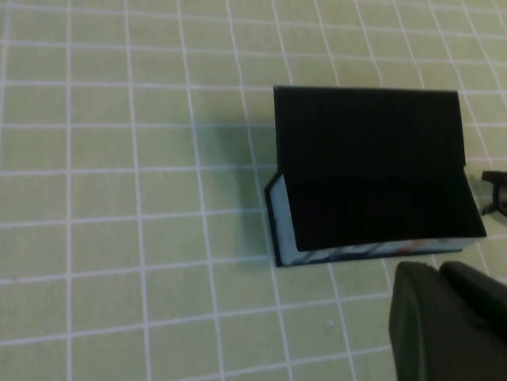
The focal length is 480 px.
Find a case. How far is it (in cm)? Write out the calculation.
Position in the image: (371, 175)
Endpoints: (364, 89), (379, 257)
Size in pixels = √((379 − 364)² + (257 − 89)²) = 169 px
True size ≈ 13.6 cm
Depth = focal length × true size / size in pixels = 480 × 13.6 / 169 = 38.6 cm
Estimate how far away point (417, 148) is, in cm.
39.1
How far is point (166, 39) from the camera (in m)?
0.427
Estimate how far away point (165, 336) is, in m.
0.323
